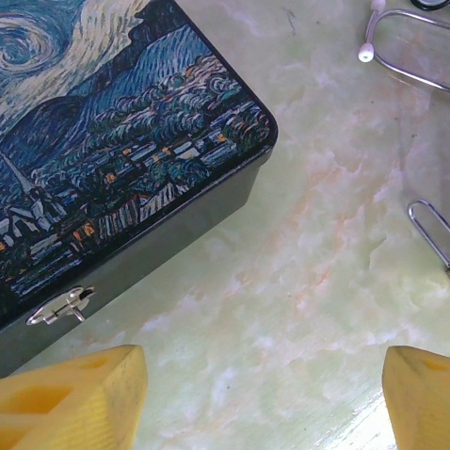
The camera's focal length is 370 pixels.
Query: Which way is the painted box at pixel [114, 138] from the fingertips, left or right, and how far? Use cm. Roughly is fine.
Result: Left 6 cm.
Query: How far does the hand need to go straight ahead to be even with the painted box at pixel [114, 138]? Use cm. Roughly is fine.
Result: 9 cm.
Query: Up-down offset from the TCP line to the painted box at pixel [114, 138], per the wrist camera? Use cm. Roughly is fine.
Result: Up 3 cm.
